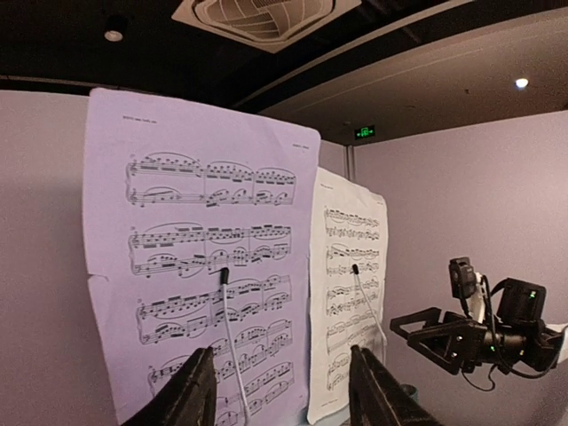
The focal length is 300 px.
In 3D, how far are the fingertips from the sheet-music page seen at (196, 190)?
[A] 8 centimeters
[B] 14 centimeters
[B]
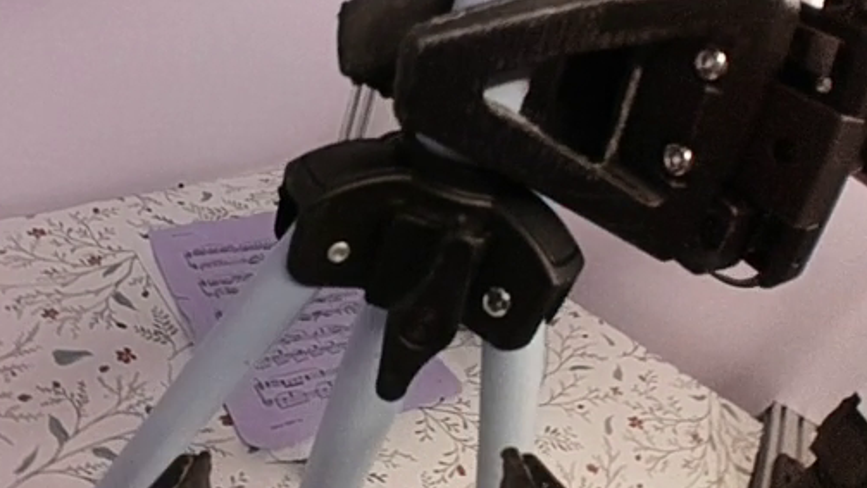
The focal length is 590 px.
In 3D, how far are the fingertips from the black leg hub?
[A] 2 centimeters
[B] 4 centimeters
[B]
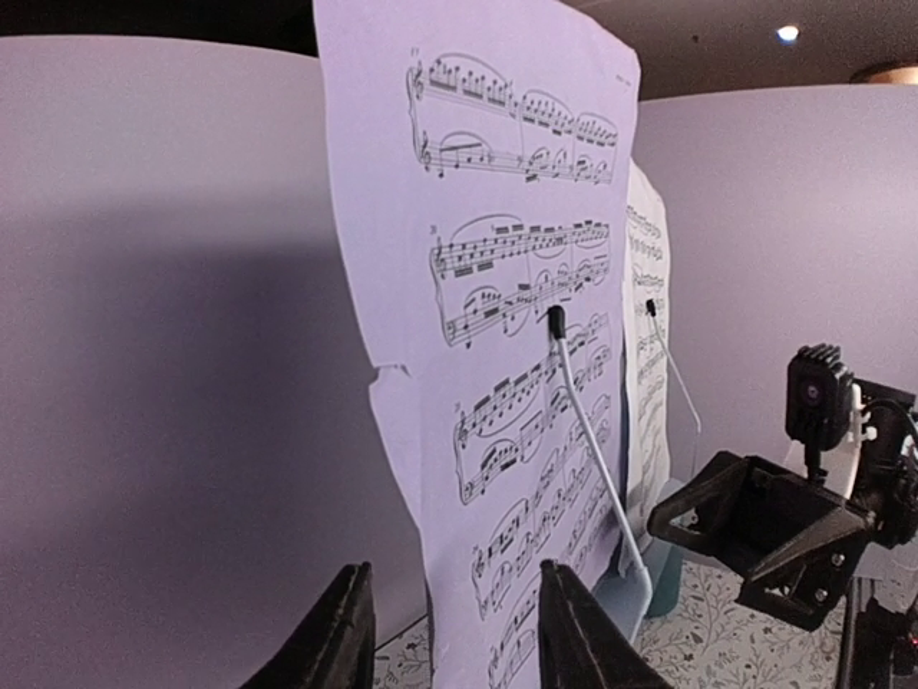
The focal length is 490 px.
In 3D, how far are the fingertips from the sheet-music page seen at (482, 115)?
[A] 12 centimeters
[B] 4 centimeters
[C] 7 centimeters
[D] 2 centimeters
[A]
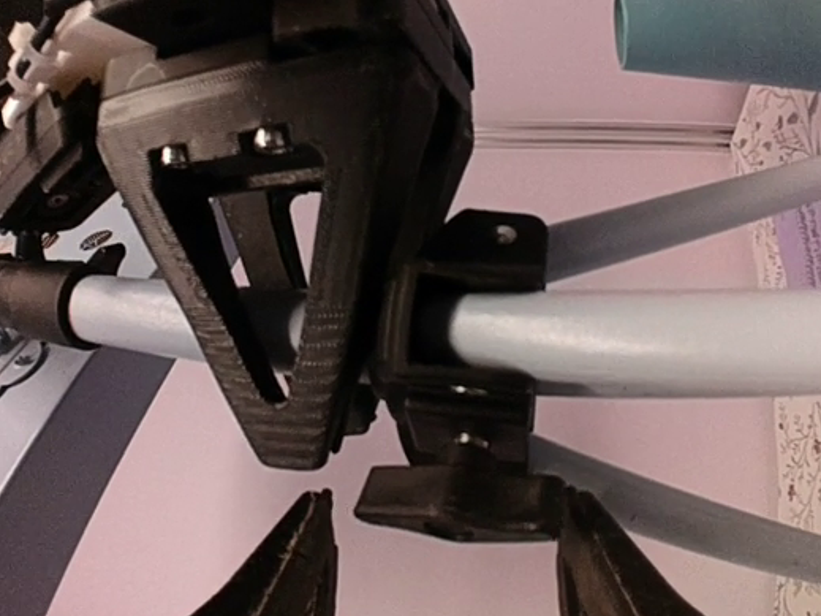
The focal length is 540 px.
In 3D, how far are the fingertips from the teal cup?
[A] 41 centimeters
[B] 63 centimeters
[A]
